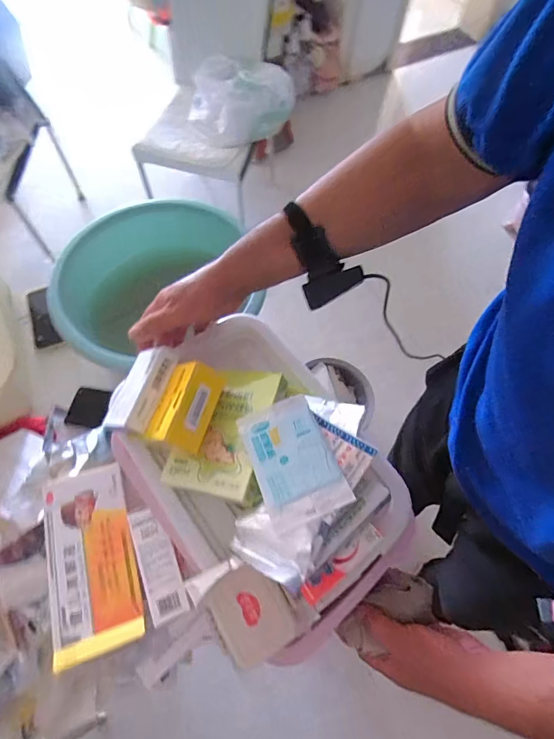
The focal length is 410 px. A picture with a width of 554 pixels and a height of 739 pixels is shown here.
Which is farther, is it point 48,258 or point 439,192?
point 48,258

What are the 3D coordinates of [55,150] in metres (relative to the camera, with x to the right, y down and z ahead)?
(-1.022, -1.012, 1.852)

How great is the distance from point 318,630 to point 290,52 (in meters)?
2.54

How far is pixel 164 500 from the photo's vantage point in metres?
0.47

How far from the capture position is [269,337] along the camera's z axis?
1.827 ft

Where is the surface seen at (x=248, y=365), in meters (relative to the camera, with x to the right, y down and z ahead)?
(-0.038, -0.006, 0.546)

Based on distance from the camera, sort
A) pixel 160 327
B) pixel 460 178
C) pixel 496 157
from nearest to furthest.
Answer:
pixel 496 157, pixel 460 178, pixel 160 327

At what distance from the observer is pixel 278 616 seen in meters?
0.41

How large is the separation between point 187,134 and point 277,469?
1546mm

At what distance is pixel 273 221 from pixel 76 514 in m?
0.43

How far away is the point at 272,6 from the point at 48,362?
2.13 metres

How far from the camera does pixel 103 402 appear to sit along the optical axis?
74.4cm

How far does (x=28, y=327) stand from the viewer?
812 millimetres

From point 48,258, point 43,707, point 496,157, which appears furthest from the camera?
point 48,258

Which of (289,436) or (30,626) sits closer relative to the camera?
(289,436)

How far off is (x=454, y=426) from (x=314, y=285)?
9.05 inches

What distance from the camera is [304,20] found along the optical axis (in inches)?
82.81

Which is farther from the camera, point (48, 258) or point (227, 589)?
point (48, 258)

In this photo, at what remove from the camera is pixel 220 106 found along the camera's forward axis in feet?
5.15

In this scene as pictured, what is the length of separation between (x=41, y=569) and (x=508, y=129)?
0.68 m

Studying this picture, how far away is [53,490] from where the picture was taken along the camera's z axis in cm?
53.7

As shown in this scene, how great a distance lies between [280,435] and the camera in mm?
420

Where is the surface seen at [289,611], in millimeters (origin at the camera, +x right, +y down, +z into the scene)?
(12, 230, 409)
